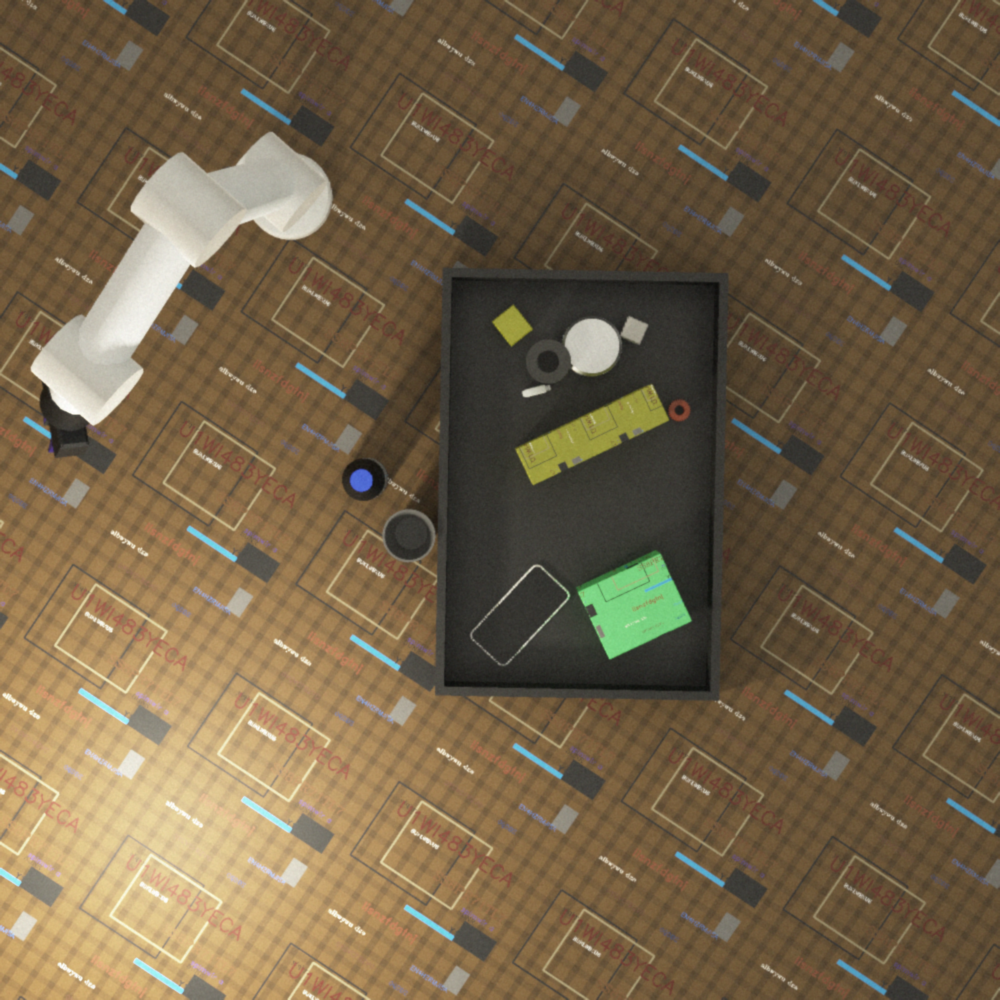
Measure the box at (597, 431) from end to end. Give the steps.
Physical size ≈ 20.4 cm
Edges: (524, 466), (660, 401)
Apparent size = sqrt((660 - 524)^2 + (466 - 401)^2) = 151 px
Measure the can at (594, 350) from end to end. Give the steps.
Physical size ≈ 8.3 cm
Edges: (583, 317), (602, 373)
Apparent size = sqrt((602 - 583)^2 + (373 - 317)^2) = 59 px
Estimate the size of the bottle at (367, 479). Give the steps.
Physical size ≈ 6.3 cm
Edges: (342, 479), (387, 479)
Apparent size = 387 - 342 = 45 px
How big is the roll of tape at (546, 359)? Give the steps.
Physical size ≈ 6.1 cm
Edges: (532, 346), (563, 376)
Apparent size = sqrt((563 - 532)^2 + (376 - 346)^2) = 43 px
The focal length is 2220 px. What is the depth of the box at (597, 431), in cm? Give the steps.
Depth = focal length * physical size / apparent size = 2220 * 20.4 / 151 = 299.9 cm
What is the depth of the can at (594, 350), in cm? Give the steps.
Depth = focal length * physical size / apparent size = 2220 * 8.3 / 59 = 312.3 cm
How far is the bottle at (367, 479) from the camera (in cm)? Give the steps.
Depth = focal length * physical size / apparent size = 2220 * 6.3 / 45 = 310.8 cm
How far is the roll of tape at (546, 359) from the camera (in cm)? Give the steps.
Depth = focal length * physical size / apparent size = 2220 * 6.1 / 43 = 314.9 cm
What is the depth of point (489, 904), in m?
3.211
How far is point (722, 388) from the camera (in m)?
3.115
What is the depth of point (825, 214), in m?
3.183
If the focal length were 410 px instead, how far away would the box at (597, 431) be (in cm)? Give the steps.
Depth = focal length * physical size / apparent size = 410 * 20.4 / 151 = 55.4 cm
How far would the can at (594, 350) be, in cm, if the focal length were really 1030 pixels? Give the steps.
Depth = focal length * physical size / apparent size = 1030 * 8.3 / 59 = 144.9 cm
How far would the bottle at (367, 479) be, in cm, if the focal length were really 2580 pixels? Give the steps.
Depth = focal length * physical size / apparent size = 2580 * 6.3 / 45 = 361.2 cm
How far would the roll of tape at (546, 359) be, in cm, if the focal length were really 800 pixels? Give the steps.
Depth = focal length * physical size / apparent size = 800 * 6.1 / 43 = 113.5 cm
